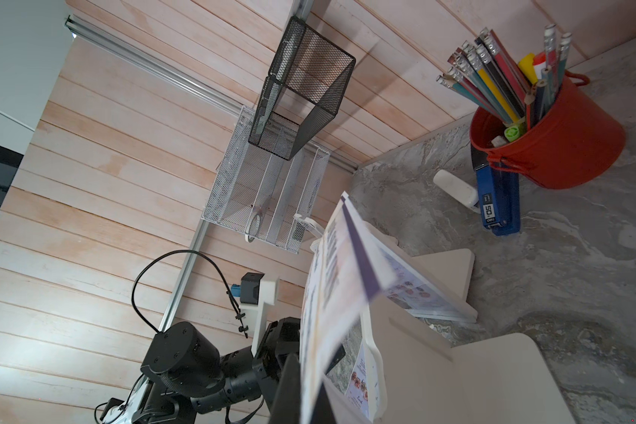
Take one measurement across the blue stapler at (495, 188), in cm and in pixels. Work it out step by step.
Real size ~ 5.9 cm
Edges: (477, 191), (519, 185)
Size in pixels = sqrt((519 - 477)**2 + (191 - 185)**2) = 42 px
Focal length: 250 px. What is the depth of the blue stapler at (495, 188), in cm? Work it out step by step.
Depth = focal length * real size / size in pixels = 250 * 5.9 / 42 = 35.1 cm
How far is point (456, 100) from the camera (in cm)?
52.2
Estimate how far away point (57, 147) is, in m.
0.725
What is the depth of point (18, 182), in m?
0.698
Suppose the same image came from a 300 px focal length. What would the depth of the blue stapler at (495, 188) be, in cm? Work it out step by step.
Depth = focal length * real size / size in pixels = 300 * 5.9 / 42 = 42.1 cm
